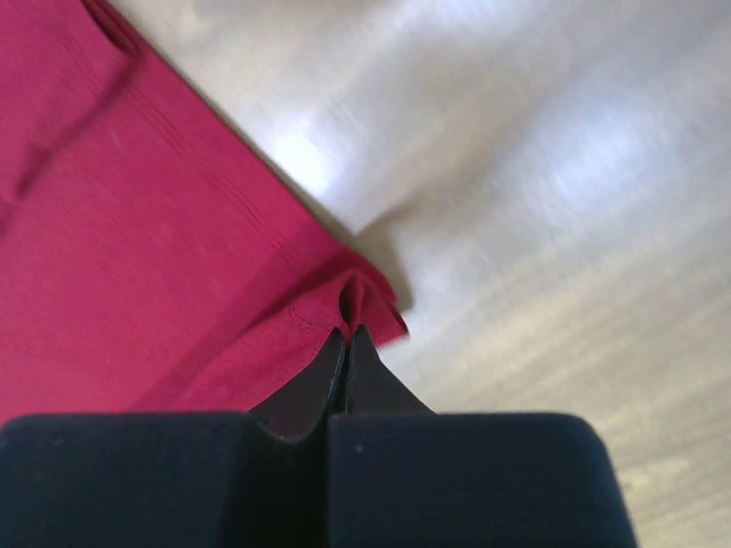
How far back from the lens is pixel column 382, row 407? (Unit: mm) 83 mm
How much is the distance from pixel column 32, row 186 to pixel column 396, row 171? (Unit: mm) 170 mm
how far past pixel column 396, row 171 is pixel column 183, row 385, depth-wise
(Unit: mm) 69 mm
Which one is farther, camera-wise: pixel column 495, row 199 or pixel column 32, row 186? pixel column 32, row 186
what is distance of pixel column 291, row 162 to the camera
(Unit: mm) 184 mm
